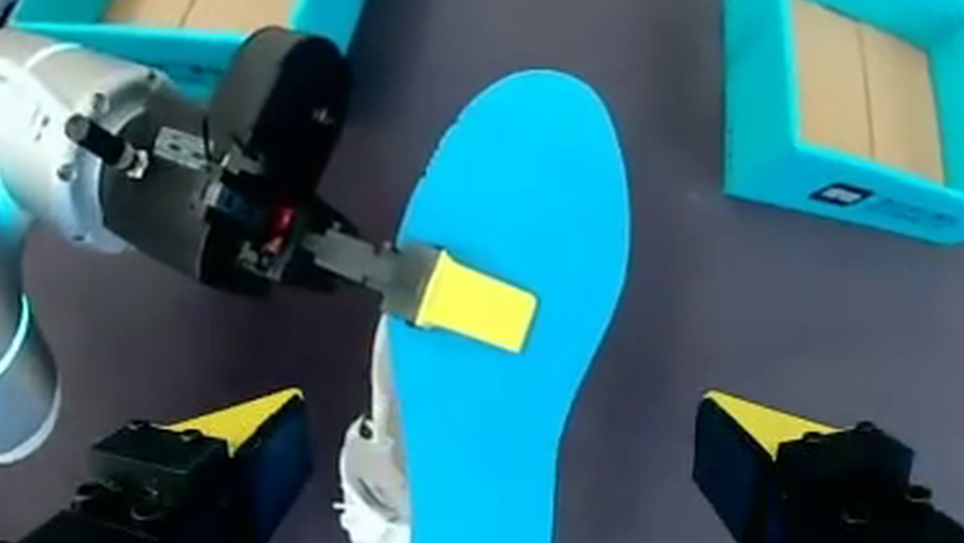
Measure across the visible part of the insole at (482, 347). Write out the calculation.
Real span: about 7.3 cm
Endpoints: (389, 323), (584, 374)
Span in the image = sqrt((584 - 389)^2 + (374 - 323)^2) = 202 px
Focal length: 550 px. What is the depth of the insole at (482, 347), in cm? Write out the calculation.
Depth = focal length * real span / span in the image = 550 * 7.3 / 202 = 19.9 cm
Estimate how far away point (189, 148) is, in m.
0.180
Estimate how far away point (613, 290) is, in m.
0.199
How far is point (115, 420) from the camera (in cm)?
42.1
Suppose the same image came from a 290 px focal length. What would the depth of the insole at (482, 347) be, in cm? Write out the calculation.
Depth = focal length * real span / span in the image = 290 * 7.3 / 202 = 10.5 cm
